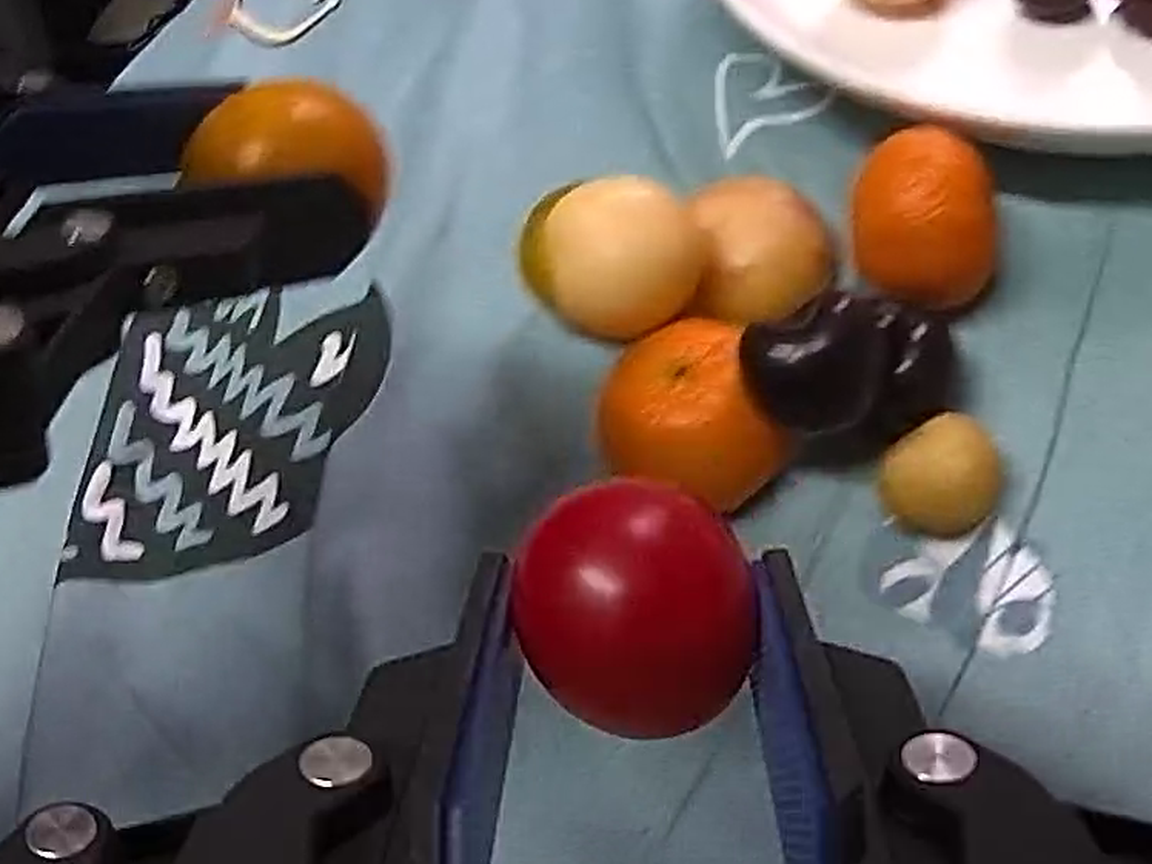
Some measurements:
Give your best guess for how wide the glossy red fruit is. Answer in m. Answer: 0.029 m
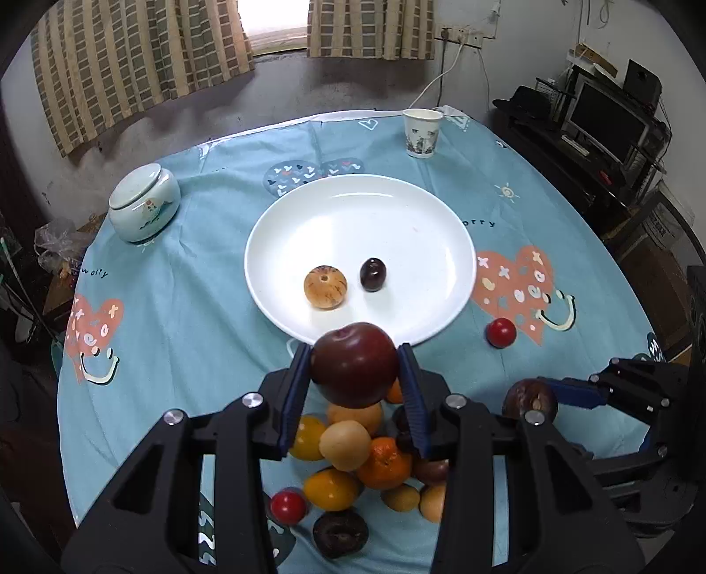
Give your best guess for how wide the red plum is. Answer in m. Answer: 0.038 m
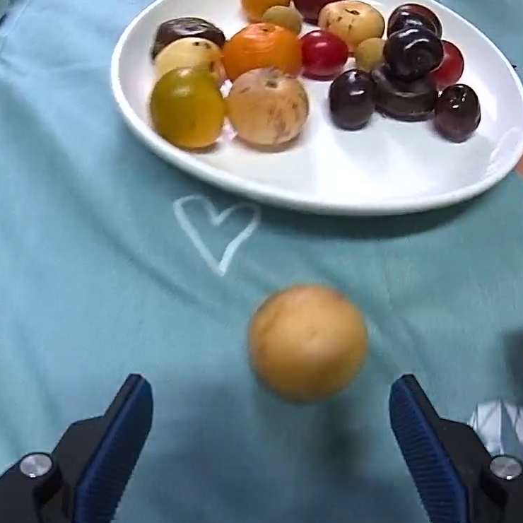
Give your best guess for how wide the round tan fruit is. Answer in m. Answer: 0.045 m
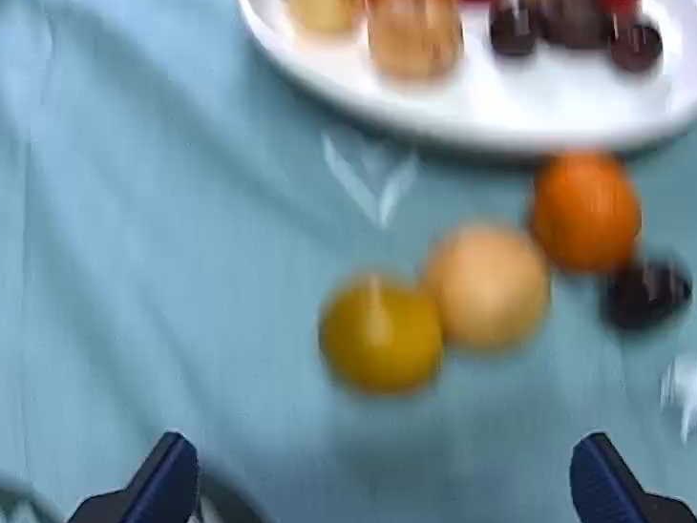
Give your best guess for how wide the yellow fruit at x=380, y=332 is. Answer in m. Answer: 0.037 m
